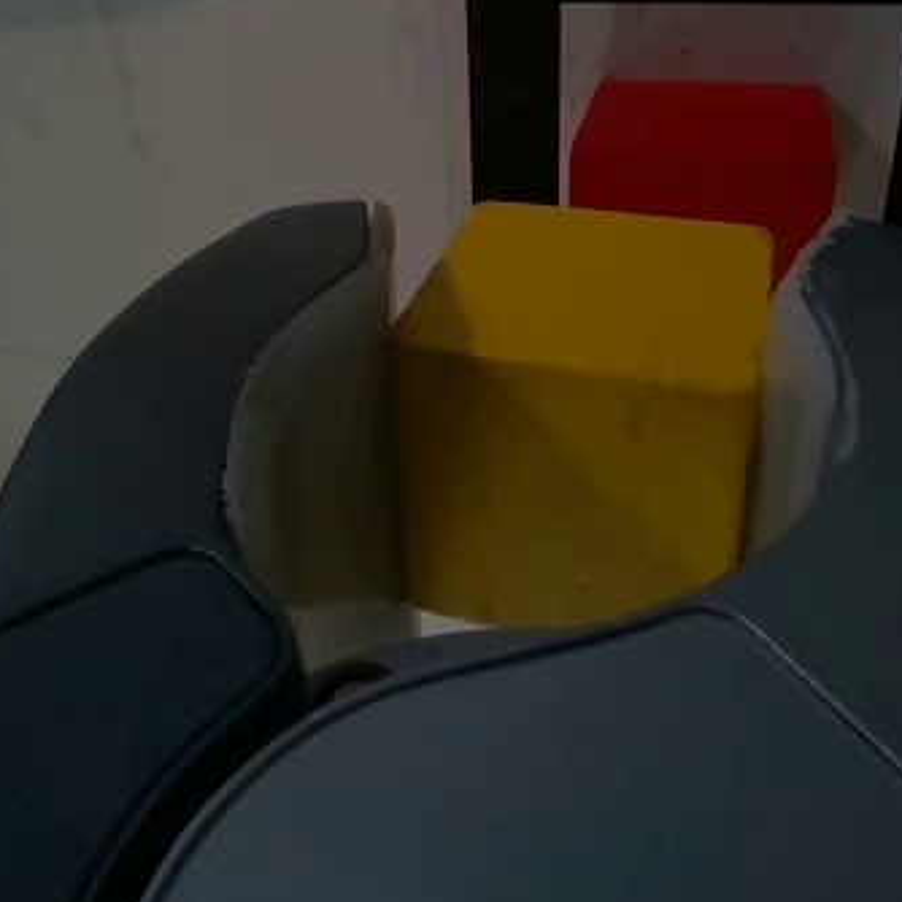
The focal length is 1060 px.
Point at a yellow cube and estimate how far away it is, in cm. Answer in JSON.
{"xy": [581, 392], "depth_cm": 10.0}
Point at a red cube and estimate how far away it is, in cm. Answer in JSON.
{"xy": [727, 152], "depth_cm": 16.1}
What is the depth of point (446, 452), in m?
0.109
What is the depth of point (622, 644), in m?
0.061
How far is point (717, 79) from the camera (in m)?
0.194
